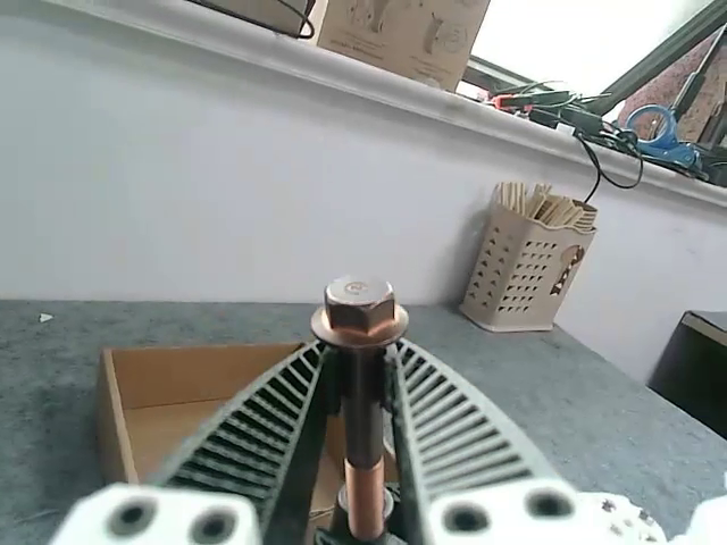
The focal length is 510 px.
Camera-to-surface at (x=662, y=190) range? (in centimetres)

87.3 cm

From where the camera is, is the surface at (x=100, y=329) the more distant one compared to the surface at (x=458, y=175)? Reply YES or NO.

NO

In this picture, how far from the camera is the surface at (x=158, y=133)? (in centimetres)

44.0 cm

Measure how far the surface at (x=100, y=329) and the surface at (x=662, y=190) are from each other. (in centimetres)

87.1 cm

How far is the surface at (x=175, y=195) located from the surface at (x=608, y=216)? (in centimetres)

66.5 cm

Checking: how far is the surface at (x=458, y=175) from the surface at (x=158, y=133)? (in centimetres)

35.2 cm

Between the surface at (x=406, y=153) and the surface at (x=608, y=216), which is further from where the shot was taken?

The surface at (x=608, y=216)

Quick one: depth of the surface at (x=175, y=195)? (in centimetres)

46.9 cm

